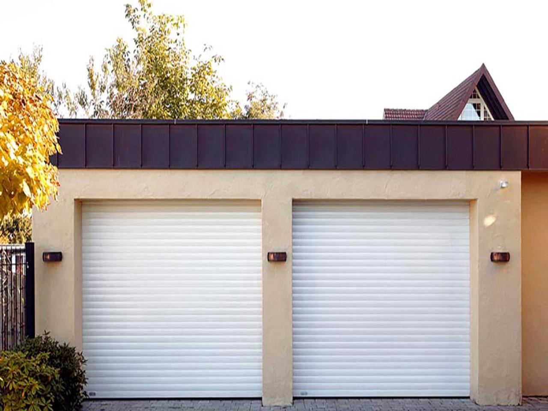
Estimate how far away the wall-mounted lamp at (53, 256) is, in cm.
689.1
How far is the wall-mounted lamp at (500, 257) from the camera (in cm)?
699.6
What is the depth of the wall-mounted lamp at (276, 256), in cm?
696.1
